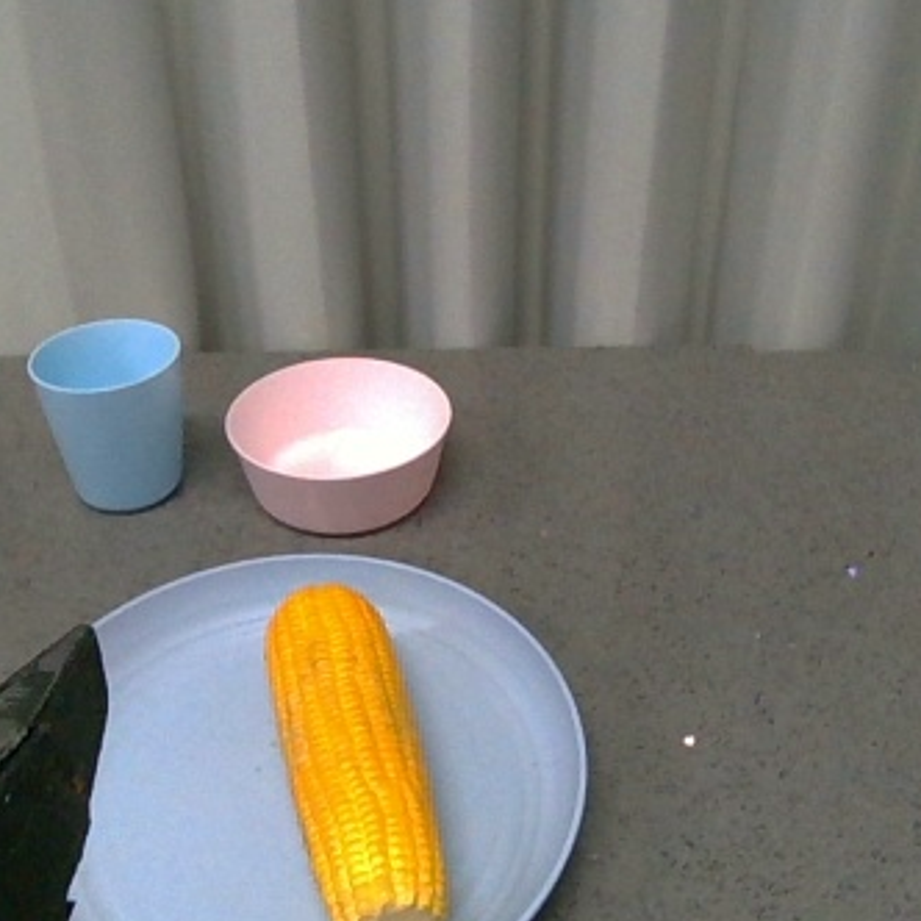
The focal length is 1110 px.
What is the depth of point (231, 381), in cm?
72.1
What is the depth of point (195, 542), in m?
0.56
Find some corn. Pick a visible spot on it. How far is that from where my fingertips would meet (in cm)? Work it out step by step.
Where the fingertips would meet: at (529, 655), depth ~ 10.0 cm
Corn: at (362, 769), depth ~ 37.5 cm
Forward = object depth - fingertip depth = 37.5 - 10.0 = 27.5 cm
Right of the fingertips ~ -3.5 cm
Down from the fingertips ~ 10.1 cm
Total distance = sqrt(forward**2 + right**2 + down**2) = sqrt(27.5**2 + (-3.5)**2 + 10.1**2) = 29.5 cm
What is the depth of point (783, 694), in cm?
46.5
